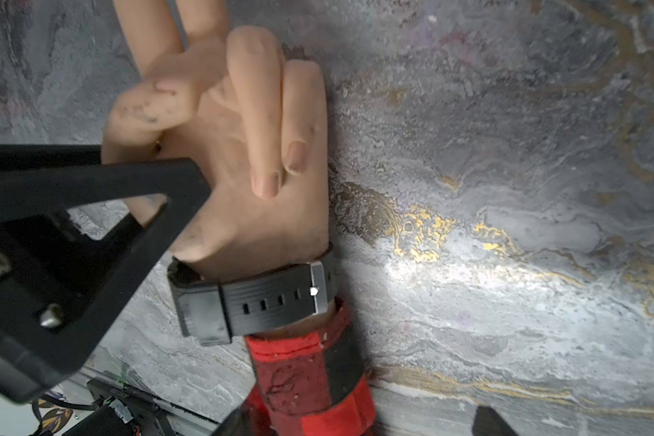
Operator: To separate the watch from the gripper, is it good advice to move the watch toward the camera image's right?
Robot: no
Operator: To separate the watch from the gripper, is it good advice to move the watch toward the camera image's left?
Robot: yes
